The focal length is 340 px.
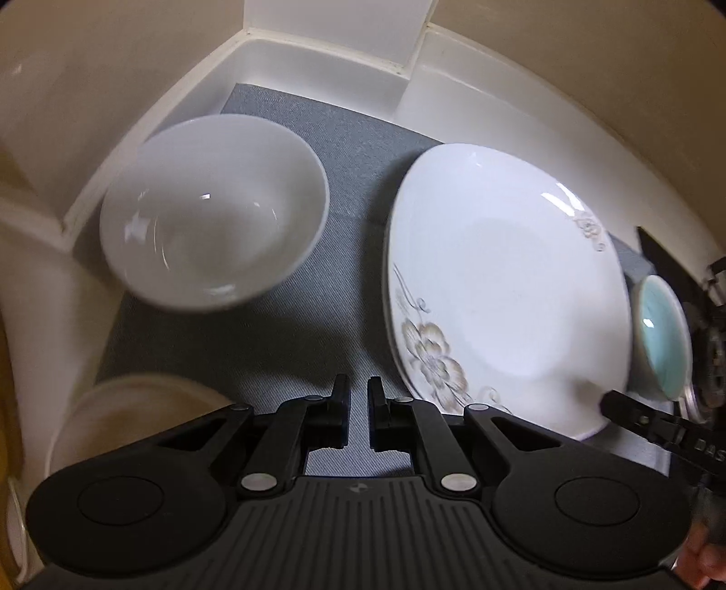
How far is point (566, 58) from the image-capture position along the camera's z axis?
26.1 cm

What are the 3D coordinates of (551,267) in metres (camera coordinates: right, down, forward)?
(0.150, -0.031, 0.241)

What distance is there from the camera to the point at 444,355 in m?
0.19

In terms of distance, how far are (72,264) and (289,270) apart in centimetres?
13.1

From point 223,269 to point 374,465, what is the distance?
133 millimetres

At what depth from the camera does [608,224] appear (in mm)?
316

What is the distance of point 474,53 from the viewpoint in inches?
11.54

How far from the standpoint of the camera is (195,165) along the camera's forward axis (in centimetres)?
15.6

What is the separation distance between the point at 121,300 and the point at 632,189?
0.60m

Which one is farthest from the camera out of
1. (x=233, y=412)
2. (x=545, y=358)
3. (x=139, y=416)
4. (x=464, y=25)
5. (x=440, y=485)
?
(x=464, y=25)

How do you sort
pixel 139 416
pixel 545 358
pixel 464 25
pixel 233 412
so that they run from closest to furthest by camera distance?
pixel 233 412
pixel 139 416
pixel 545 358
pixel 464 25

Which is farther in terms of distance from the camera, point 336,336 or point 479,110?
point 479,110

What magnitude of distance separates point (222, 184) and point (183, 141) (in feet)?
0.11

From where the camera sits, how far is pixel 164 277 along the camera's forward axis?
13.9cm

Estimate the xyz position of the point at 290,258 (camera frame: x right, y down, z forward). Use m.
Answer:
(-0.031, -0.022, 0.150)

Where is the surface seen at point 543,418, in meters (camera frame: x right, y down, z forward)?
(0.116, 0.070, 0.189)

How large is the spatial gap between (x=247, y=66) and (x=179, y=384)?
25.2cm

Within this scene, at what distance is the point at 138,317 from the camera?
168 mm

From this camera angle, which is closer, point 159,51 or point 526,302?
point 159,51

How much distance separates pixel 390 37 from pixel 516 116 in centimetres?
20.7

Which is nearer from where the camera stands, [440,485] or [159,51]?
[440,485]

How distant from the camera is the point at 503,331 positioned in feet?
0.71

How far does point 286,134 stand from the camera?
164 millimetres
